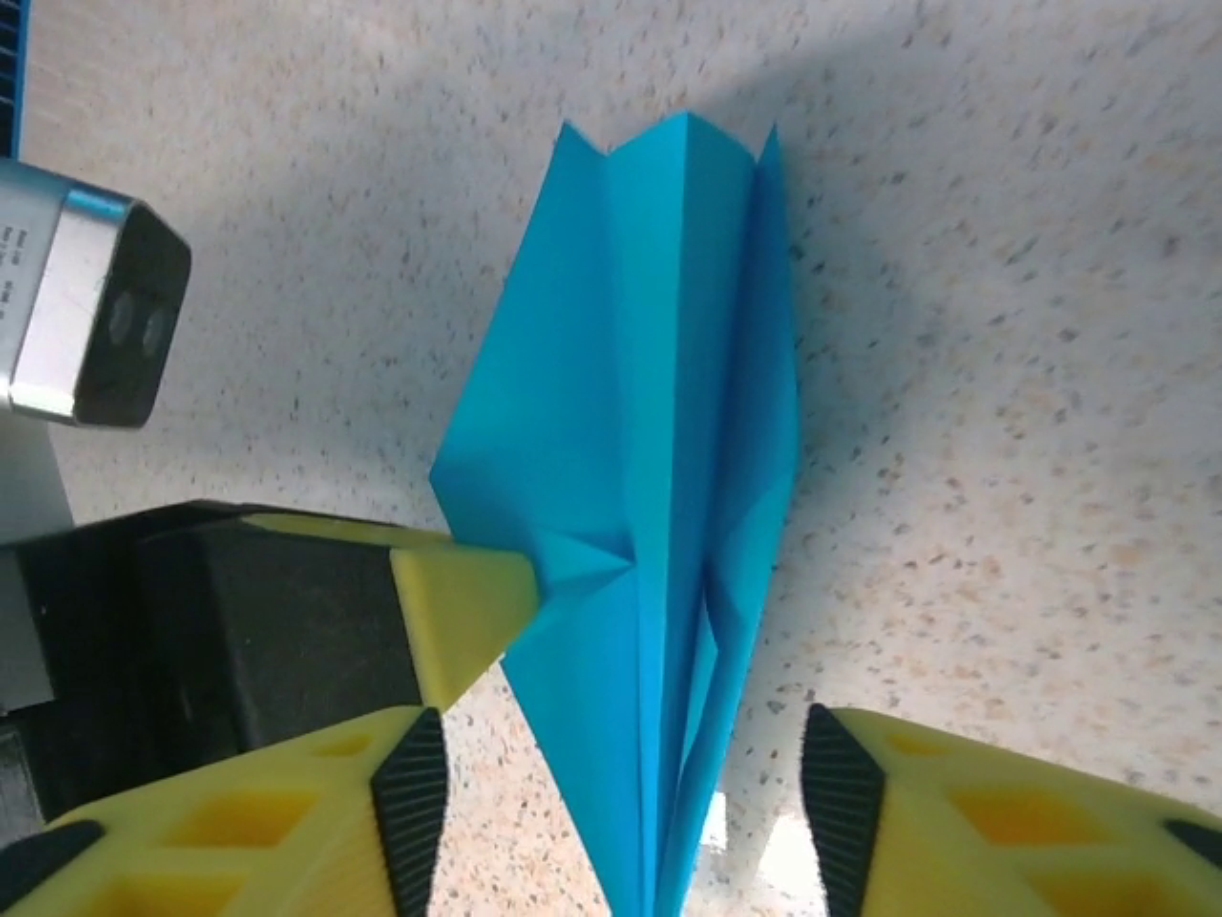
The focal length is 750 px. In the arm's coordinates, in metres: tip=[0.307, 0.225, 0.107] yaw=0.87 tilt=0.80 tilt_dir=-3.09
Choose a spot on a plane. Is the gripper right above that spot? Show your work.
Plane: at (659, 480)
Spot straight below the gripper: (870, 645)
Gap right in the picture ≈ -0.036 m
Gap up in the picture ≈ 0.039 m
Picture right, in the arm's axes = (cos(yaw), sin(yaw)) = (cos(0.87), sin(0.87)) = (0.645, 0.764)
Picture up, in the arm's axes = (-sin(yaw), cos(yaw)) = (-0.764, 0.645)
Move = gap right · picture right + gap up · picture up = -0.036 · (0.645, 0.764) + 0.039 · (-0.764, 0.645) = (-0.053, -0.002) m
New position = tip + move = (0.307, 0.225) + (-0.053, -0.002) = (0.254, 0.223) m
Distance to move = √((-0.053)² + (-0.002)²) = 0.053 m
Lined up (within 0.02 m)? 0.053 ≥ 0.02, so no
